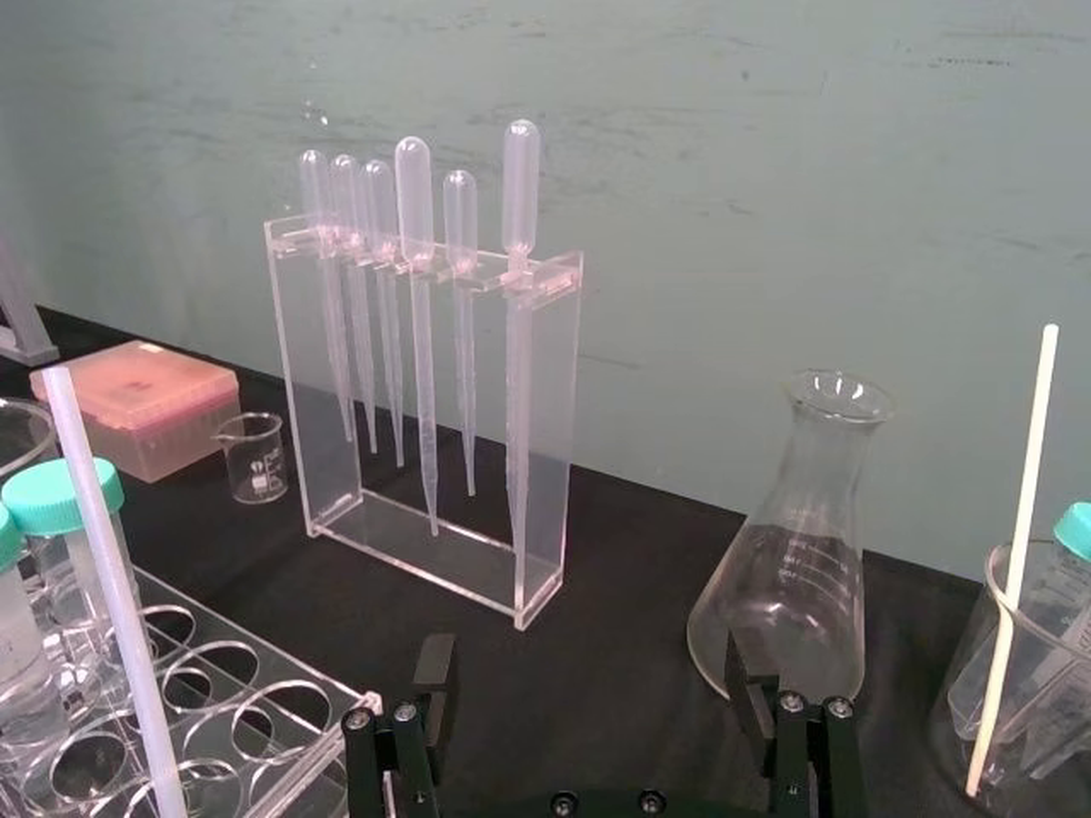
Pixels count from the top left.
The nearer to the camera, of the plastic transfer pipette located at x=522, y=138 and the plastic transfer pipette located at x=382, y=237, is the plastic transfer pipette located at x=522, y=138.
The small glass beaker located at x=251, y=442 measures 3.4cm across.
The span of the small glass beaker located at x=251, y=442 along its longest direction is 6.0cm.
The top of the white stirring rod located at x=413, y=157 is 23.0cm above the tabletop.
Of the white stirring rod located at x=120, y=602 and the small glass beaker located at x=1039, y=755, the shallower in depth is the white stirring rod.
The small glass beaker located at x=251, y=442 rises 4.8cm from the tabletop.
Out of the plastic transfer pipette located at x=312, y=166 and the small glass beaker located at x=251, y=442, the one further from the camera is the small glass beaker.
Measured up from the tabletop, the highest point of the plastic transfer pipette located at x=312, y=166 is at 21.7cm.
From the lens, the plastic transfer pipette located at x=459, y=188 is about 27.3cm away.
